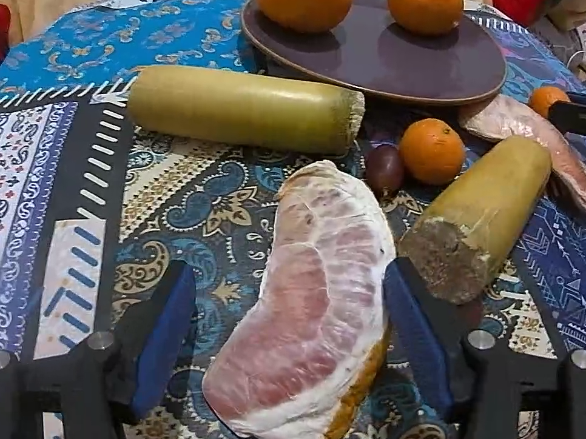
<question>Which vertical line of a 3x3 composition grid lies closer to the small dark fruit seen at (383,162): right or left?
(A) left
(B) right</question>
<answer>(B) right</answer>
<question>Would the NumPy slice img[:, :img.shape[1] // 2] include the small dark fruit seen at (383,162)?
(A) yes
(B) no</question>
<answer>(B) no</answer>
